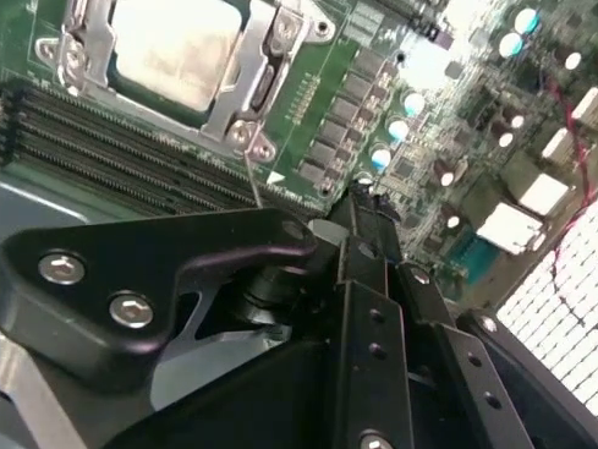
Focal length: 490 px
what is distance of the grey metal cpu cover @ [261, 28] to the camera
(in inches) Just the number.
7.2

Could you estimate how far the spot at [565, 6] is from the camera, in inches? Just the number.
7.0

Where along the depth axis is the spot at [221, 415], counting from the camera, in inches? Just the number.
2.6

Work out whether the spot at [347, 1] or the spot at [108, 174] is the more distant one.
spot at [108, 174]

